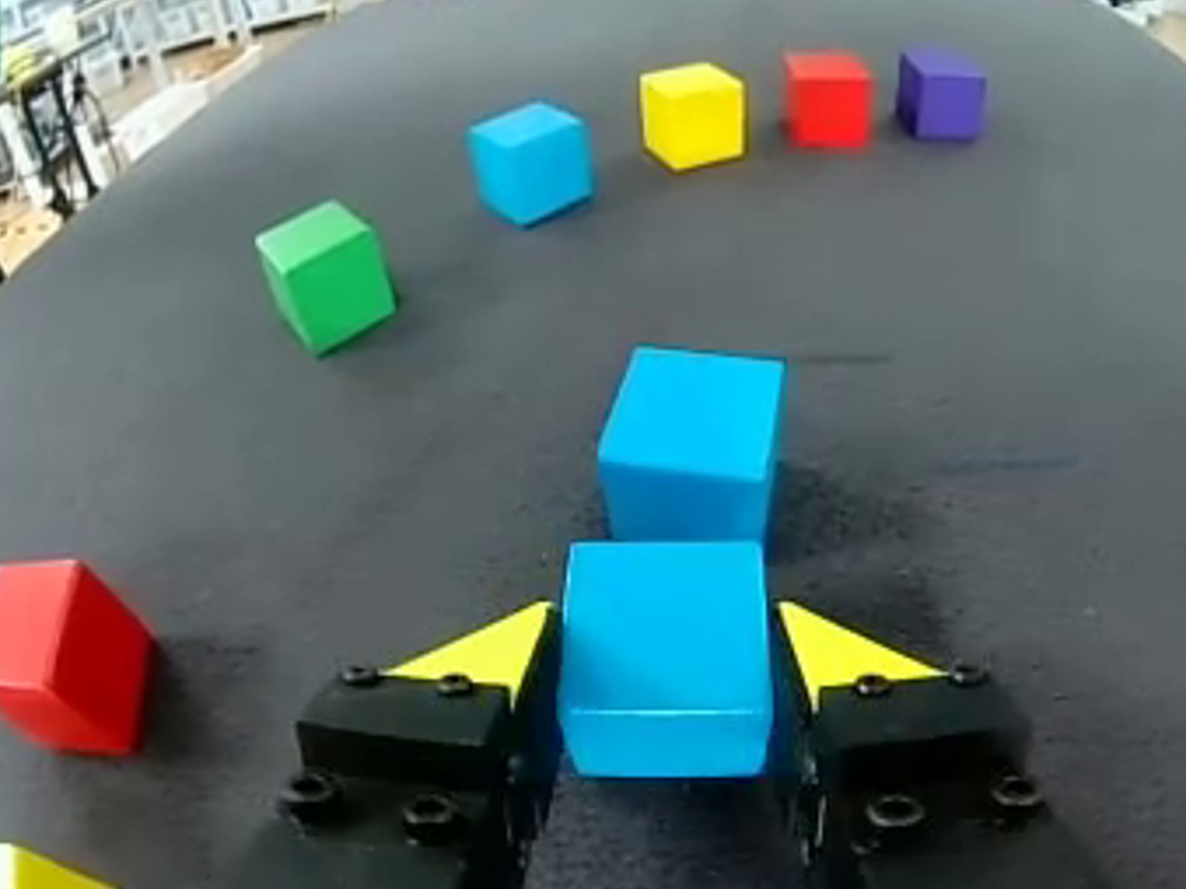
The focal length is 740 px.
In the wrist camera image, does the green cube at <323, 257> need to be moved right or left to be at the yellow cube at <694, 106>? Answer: Right.
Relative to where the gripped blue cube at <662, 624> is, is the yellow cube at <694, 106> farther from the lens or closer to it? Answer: Farther.
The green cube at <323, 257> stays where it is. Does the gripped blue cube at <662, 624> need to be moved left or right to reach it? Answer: Left.
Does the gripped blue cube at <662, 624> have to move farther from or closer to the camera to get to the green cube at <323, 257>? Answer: Farther.
